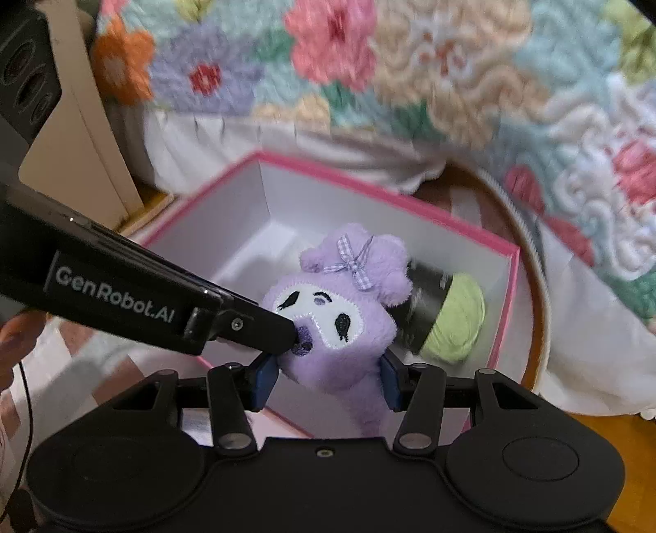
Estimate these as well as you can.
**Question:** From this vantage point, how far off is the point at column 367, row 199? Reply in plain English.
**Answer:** Roughly 26.7cm.

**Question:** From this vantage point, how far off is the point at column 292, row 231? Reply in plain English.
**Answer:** Roughly 36.6cm.

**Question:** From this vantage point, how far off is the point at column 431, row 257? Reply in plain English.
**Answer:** Roughly 26.9cm.

